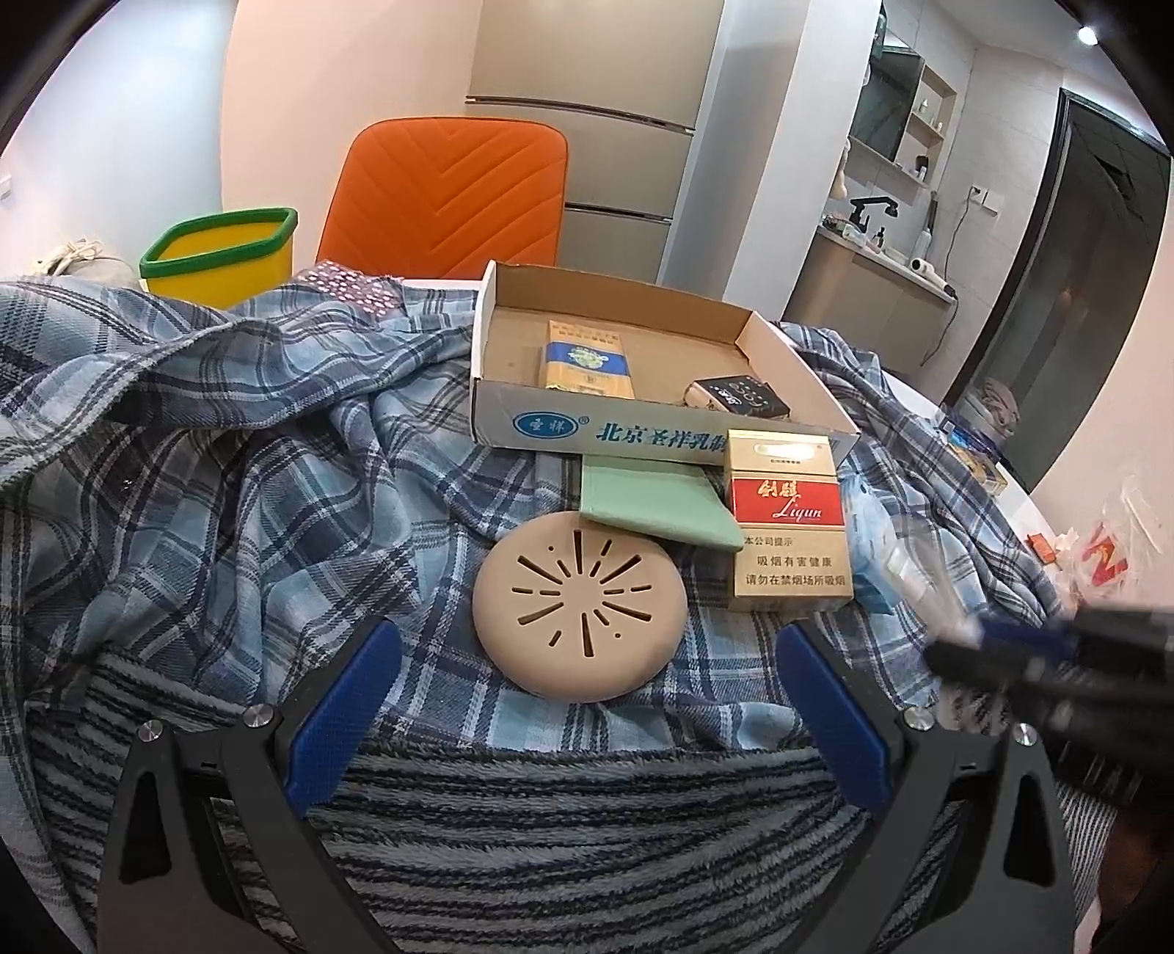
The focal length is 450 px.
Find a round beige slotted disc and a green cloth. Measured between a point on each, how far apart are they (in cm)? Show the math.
Round beige slotted disc: at (580, 602), depth ≈ 16.3 cm
Green cloth: at (652, 500), depth ≈ 19.2 cm
Difference across the image ≈ 4.8 cm
Depth difference = 19.2 - 16.3 = 2.9 cm
Total distance = √(difference across the image² + depth difference²) = √(4.8² + 2.9²) = 5.6 cm
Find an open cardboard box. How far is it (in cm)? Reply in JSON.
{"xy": [610, 432], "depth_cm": 22.4}
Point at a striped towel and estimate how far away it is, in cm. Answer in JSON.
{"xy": [573, 823], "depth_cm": 9.0}
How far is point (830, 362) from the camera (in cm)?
35.8
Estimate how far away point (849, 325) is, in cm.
129.3
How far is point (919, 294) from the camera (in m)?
1.206
